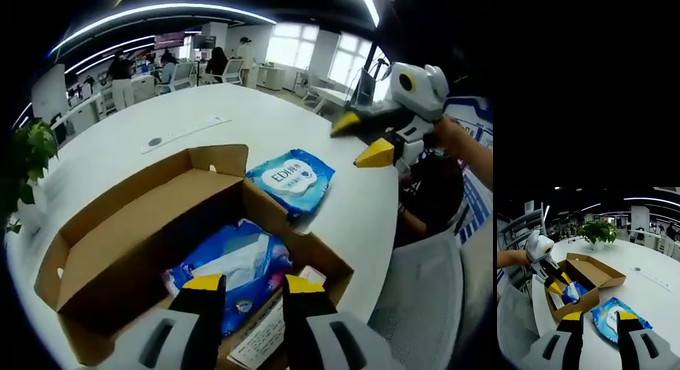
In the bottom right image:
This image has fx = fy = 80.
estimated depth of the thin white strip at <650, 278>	33.8 centimeters
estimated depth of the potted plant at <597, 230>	58.1 centimeters
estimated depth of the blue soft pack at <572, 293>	27.0 centimeters
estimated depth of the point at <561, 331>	6.1 centimeters
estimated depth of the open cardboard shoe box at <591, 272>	34.2 centimeters
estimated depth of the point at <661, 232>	263.0 centimeters
